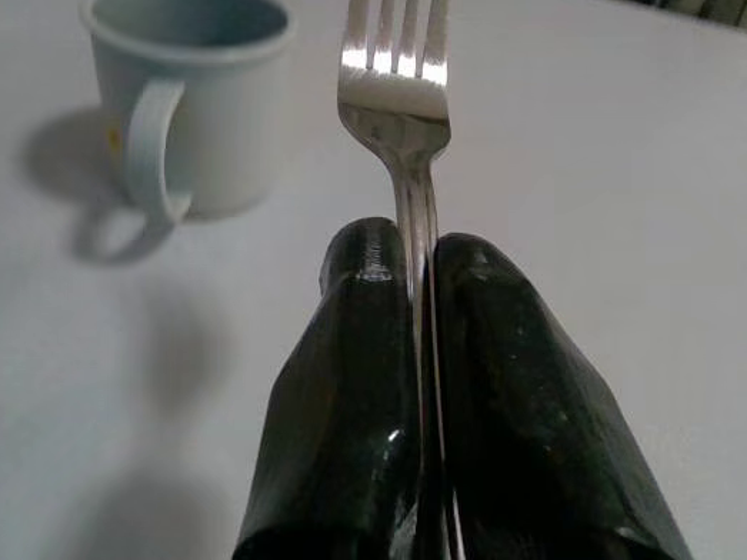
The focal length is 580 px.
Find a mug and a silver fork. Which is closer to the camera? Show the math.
Mug: at (179, 160), depth ≈ 21.7 cm
Silver fork: at (392, 95), depth ≈ 13.1 cm
Comparison: 13.1 < 21.7
Closer: silver fork
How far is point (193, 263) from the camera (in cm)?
21.9
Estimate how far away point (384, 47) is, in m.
0.137
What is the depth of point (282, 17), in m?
0.237
